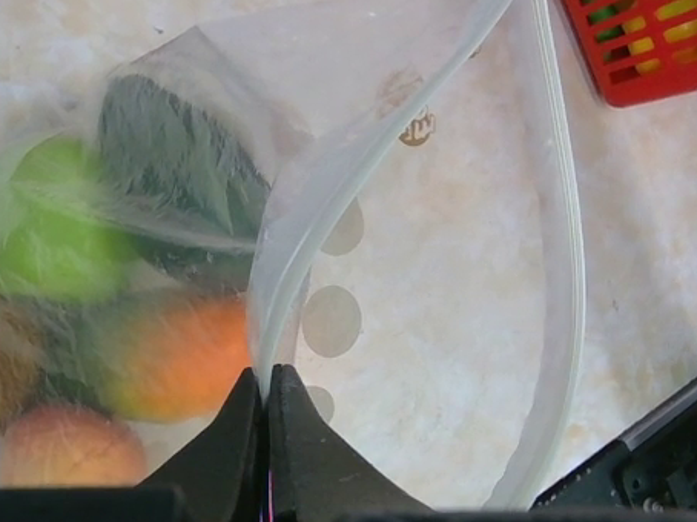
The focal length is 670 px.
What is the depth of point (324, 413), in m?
0.390
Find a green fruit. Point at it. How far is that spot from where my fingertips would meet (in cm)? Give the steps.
Where the fingertips would meet: pixel (270, 381), depth ≈ 14.9 cm
Green fruit: pixel (57, 255), depth ≈ 27.3 cm
Forward = object depth − fingertip depth = 27.3 − 14.9 = 12.4 cm
Right of the fingertips ≈ -8.7 cm
Down from the fingertips ≈ -3.5 cm
Total distance = √(forward² + right² + down²) = √(12.4² + (-8.7)² + (-3.5)²) = 15.5 cm
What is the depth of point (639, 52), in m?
0.432
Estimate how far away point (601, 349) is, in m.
0.471
